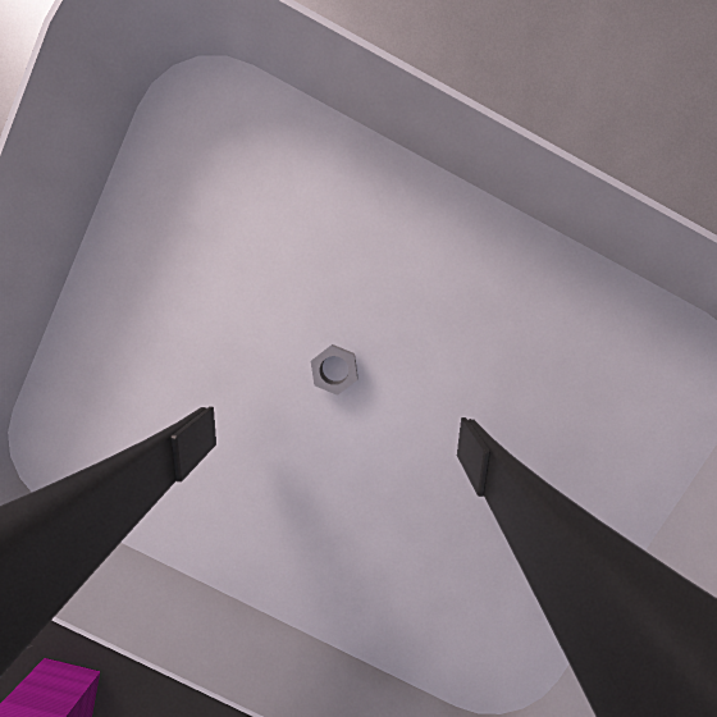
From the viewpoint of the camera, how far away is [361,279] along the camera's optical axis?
0.14 meters

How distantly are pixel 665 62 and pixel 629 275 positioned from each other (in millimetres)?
93

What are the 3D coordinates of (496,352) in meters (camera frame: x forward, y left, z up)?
(0.147, -0.064, 0.003)

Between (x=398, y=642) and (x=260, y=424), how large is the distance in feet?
0.44

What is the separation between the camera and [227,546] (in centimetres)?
16.0

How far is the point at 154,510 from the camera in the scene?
15.8cm

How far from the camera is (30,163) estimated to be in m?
0.11

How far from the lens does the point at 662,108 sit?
14.0 cm

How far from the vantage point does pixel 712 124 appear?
140mm

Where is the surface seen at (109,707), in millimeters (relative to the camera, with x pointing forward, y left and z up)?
(174, 136, -191)

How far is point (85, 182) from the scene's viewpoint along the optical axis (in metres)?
0.13

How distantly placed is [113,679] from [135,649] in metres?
0.09

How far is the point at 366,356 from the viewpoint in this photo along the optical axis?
0.15 metres

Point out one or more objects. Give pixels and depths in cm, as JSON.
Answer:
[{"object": "nut", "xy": [334, 384], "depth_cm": 14.0}, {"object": "tray", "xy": [379, 243], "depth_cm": 14.3}]

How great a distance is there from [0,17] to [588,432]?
0.33 metres
